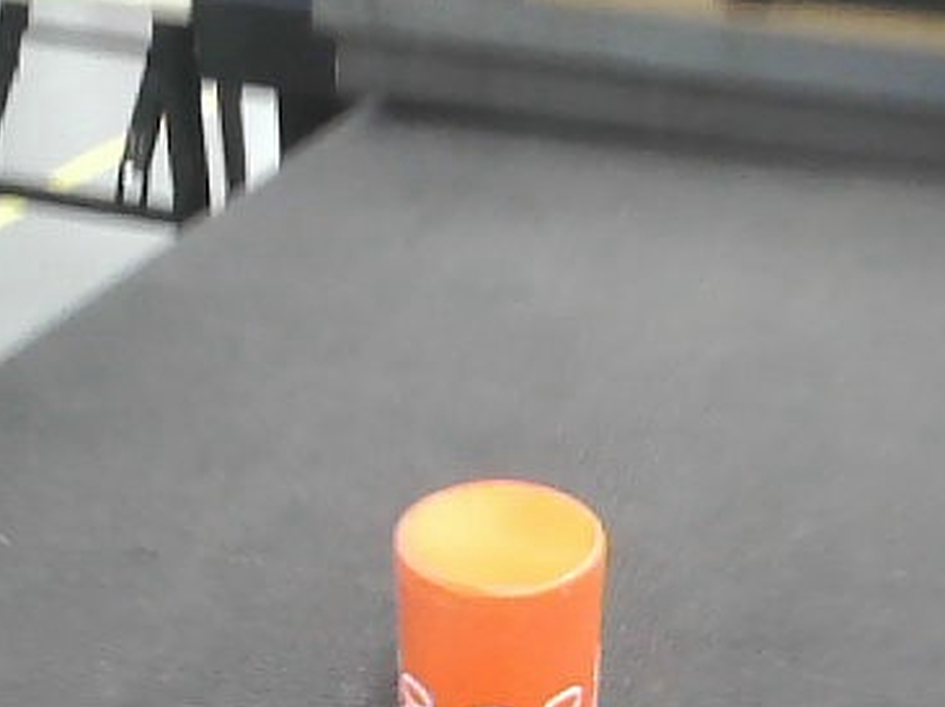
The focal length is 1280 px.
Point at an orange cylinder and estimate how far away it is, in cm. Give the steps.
Pixel: (499, 561)
Edges: (401, 674), (597, 674)
Apparent size = 597 - 401 = 196 px
True size: about 4.2 cm
Distance from the camera = focal length * true size / apparent size = 1280 * 4.2 / 196 = 27.4 cm
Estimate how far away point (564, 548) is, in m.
0.266
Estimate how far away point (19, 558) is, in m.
0.379
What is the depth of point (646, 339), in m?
0.546
